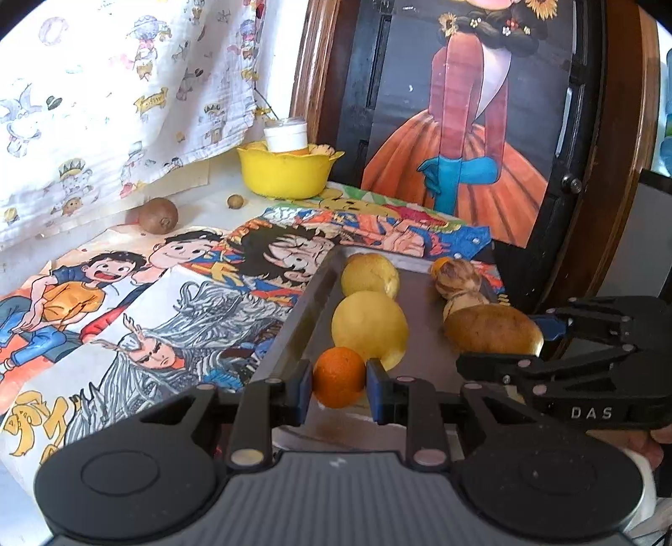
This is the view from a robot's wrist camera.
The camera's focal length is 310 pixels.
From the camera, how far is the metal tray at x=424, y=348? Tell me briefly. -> Estimated at 260mm.
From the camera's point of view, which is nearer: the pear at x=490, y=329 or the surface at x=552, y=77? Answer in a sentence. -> The pear at x=490, y=329 is nearer the lens.
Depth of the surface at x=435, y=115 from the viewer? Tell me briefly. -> About 789mm.
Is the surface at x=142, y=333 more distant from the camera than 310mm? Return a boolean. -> false
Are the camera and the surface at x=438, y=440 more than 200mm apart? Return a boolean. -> false
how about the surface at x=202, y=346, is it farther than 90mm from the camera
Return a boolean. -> true
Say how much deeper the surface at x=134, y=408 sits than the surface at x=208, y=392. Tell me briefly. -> Approximately 55mm.
